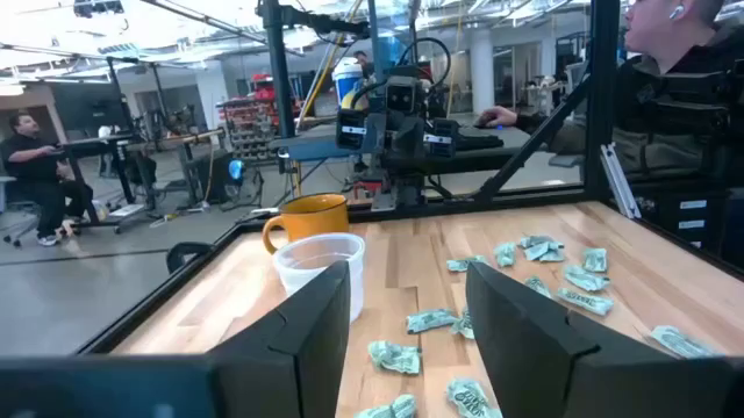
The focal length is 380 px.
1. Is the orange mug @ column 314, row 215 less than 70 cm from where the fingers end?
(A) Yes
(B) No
A
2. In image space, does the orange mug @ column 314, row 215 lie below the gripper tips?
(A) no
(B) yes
A
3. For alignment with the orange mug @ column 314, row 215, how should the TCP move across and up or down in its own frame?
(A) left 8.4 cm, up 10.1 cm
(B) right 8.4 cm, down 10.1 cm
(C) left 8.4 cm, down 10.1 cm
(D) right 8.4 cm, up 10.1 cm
C
